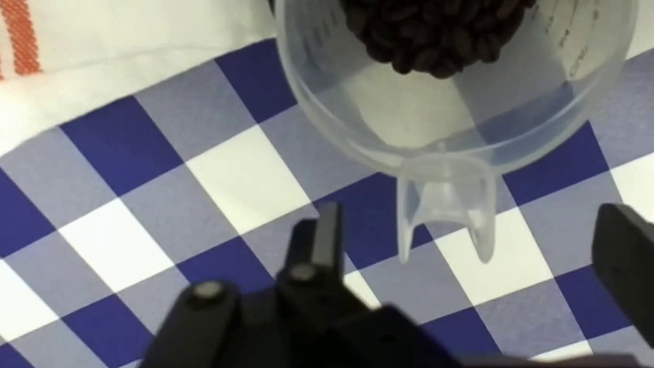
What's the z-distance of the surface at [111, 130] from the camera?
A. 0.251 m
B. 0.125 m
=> A
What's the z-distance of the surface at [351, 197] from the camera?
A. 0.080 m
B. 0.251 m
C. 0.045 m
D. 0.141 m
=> B
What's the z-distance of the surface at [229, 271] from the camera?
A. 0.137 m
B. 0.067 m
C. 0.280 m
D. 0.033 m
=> C
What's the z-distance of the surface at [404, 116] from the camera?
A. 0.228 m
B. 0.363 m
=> A
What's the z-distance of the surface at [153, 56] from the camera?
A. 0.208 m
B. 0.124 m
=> A
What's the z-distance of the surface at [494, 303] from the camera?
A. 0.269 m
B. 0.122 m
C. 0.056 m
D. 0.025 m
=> A
